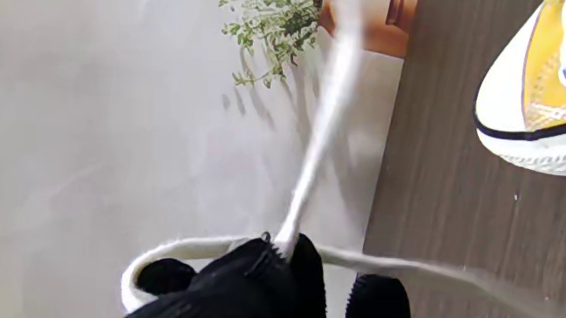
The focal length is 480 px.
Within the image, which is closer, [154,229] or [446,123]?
[446,123]

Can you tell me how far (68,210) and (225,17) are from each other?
0.274m

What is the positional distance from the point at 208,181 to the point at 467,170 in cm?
29.4

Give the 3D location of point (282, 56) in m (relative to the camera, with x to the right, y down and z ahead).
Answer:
(-0.003, -0.112, 0.551)

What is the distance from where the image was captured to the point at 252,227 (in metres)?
0.524

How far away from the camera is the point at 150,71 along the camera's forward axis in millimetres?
530

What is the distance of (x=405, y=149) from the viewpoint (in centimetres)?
45.4

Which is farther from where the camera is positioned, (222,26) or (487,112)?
(222,26)

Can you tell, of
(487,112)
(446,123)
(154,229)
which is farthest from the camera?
(154,229)

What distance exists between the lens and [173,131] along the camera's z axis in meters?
0.525

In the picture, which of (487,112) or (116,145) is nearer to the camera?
(487,112)

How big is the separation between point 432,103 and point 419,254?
14.0cm

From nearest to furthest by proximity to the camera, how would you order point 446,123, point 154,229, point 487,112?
point 487,112
point 446,123
point 154,229

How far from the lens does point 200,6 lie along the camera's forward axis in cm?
54.8

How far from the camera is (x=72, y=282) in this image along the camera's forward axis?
490mm

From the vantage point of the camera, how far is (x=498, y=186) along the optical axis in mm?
262

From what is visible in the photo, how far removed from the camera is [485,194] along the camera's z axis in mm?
272

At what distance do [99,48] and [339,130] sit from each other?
27.9 centimetres

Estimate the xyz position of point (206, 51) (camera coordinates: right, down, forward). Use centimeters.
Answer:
(-8.7, -11.7, 54.2)

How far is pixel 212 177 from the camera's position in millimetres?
525

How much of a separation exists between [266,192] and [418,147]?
18.0 cm

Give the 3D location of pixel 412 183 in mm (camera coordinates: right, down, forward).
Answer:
(105, 22, 399)

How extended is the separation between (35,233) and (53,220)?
2.4 centimetres
